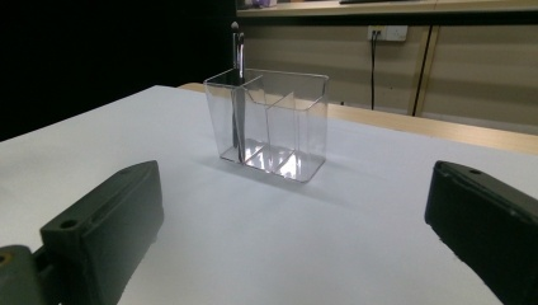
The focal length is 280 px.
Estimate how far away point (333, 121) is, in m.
0.416
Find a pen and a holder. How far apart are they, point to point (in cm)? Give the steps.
Pen: at (237, 89), depth: about 28.2 cm
Holder: at (273, 121), depth: about 27.6 cm
Difference across the image: about 4.9 cm
Depth difference = 28.2 - 27.6 = 0.6 cm
Straight-line distance = sqrt(difference across the image^2 + depth difference^2) = sqrt(4.9^2 + 0.6^2) = 4.9 cm
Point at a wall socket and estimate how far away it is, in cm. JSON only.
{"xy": [387, 32], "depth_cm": 127.6}
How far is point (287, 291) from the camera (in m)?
0.195
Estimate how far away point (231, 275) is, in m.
0.209
